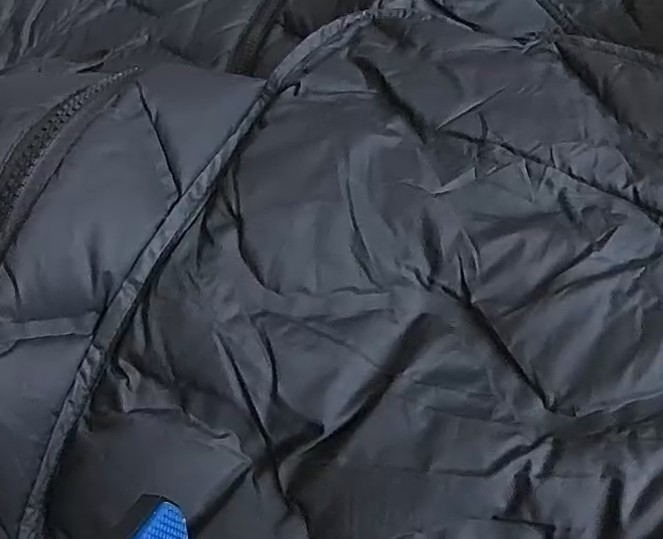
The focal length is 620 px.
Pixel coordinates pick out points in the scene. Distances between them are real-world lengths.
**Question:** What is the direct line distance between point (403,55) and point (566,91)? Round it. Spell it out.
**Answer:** three inches

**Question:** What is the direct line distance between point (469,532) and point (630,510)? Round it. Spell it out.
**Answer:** two inches

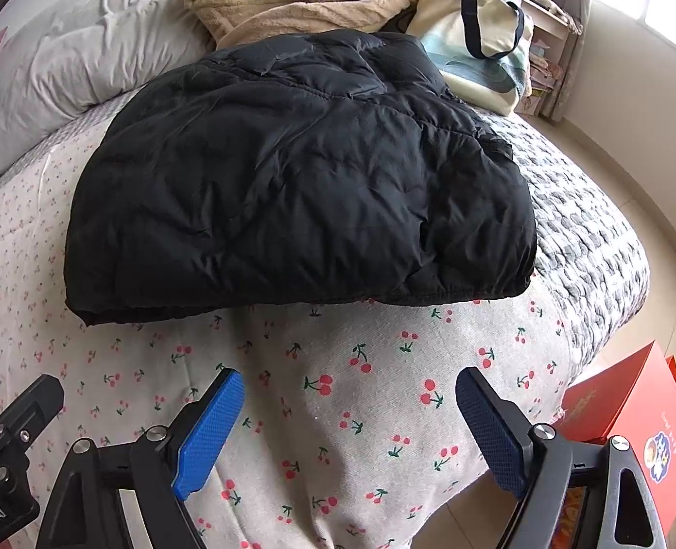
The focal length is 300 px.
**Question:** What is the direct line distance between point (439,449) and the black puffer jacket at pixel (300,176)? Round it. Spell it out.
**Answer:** seven inches

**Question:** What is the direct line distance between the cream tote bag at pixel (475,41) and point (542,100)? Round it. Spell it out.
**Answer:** sixty-three inches

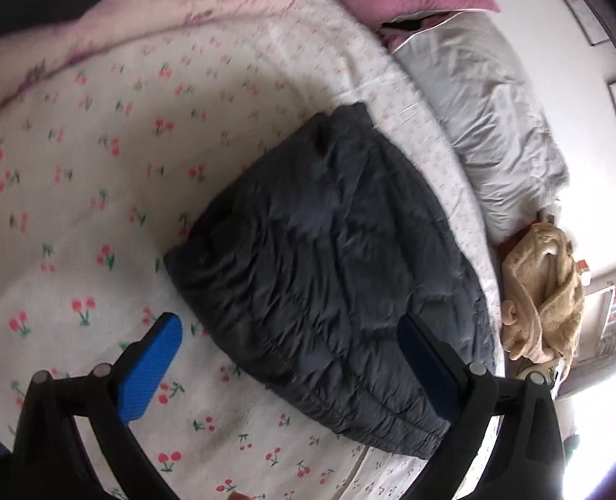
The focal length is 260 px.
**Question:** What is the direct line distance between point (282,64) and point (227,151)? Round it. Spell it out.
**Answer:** six inches

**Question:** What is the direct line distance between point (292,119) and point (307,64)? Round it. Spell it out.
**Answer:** four inches

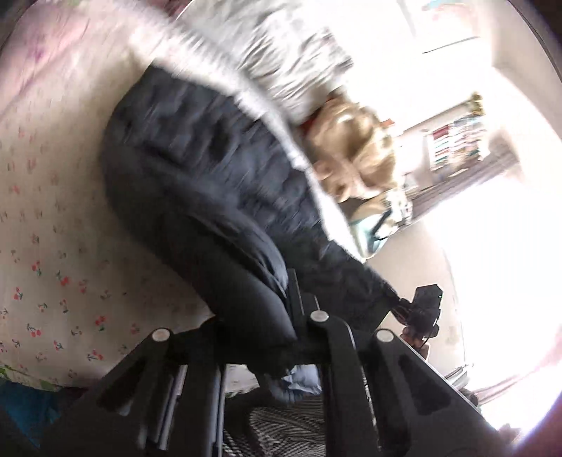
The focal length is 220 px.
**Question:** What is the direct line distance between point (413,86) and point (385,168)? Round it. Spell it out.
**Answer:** thirty-one inches

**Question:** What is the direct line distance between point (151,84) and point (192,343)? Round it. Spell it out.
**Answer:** ten inches

